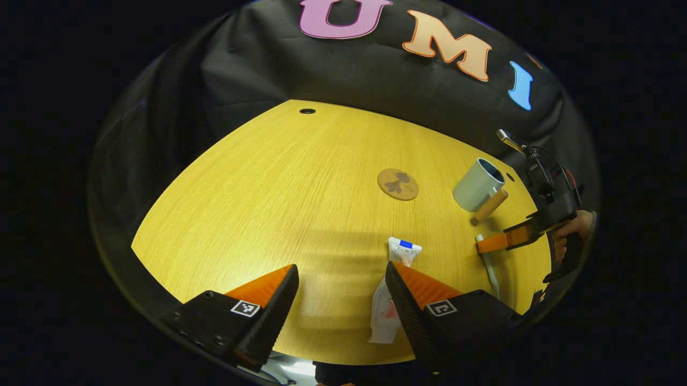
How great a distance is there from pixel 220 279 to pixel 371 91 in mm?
678

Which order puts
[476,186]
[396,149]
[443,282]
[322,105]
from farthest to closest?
[322,105] → [396,149] → [476,186] → [443,282]

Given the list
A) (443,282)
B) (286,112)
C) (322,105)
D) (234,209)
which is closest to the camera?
(443,282)

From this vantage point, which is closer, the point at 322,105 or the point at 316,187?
the point at 316,187

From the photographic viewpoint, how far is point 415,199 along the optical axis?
11.33 inches

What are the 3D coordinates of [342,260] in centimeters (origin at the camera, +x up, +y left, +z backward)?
(-8.8, 0.1, -19.8)

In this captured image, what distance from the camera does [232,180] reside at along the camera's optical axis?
0.841 feet

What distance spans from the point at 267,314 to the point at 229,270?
0.140 meters

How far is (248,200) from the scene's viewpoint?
236 millimetres

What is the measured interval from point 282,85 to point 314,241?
0.647 meters

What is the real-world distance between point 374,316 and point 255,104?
0.779 meters

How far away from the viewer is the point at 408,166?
354 millimetres

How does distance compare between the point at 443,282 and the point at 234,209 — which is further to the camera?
the point at 234,209

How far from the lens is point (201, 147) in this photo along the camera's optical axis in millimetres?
544

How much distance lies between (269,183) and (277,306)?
0.226m

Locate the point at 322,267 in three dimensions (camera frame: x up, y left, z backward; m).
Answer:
(-0.095, 0.025, -0.188)

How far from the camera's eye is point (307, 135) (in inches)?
14.96

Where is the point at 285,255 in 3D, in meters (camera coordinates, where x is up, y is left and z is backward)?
(-0.081, 0.070, -0.190)

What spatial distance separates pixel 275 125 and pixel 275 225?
1.111 ft

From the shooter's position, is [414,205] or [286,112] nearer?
[414,205]

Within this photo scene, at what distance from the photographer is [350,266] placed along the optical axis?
0.635 ft

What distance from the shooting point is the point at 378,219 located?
24.7 cm

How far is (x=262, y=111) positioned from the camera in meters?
0.556
